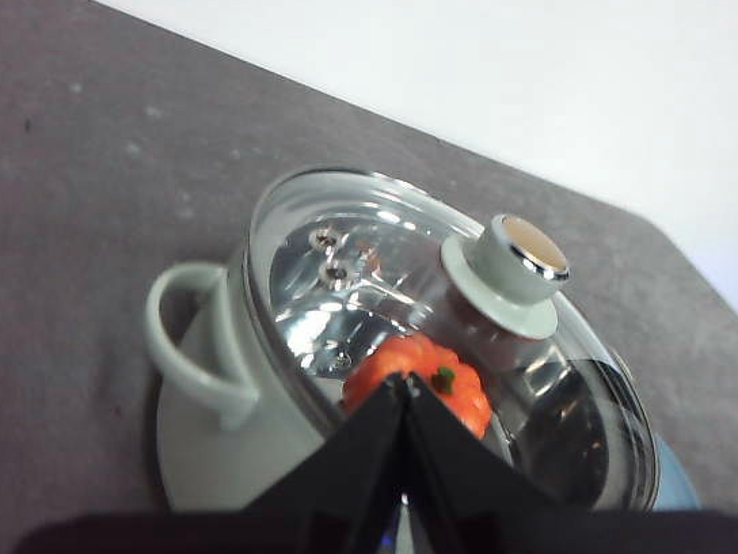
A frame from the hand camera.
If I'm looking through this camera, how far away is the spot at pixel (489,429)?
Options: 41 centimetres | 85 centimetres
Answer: 41 centimetres
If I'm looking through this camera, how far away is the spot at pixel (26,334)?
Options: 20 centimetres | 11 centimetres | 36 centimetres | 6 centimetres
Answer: 36 centimetres
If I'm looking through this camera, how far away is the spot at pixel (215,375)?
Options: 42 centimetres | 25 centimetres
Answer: 25 centimetres
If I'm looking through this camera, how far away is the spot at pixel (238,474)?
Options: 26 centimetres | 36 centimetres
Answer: 26 centimetres
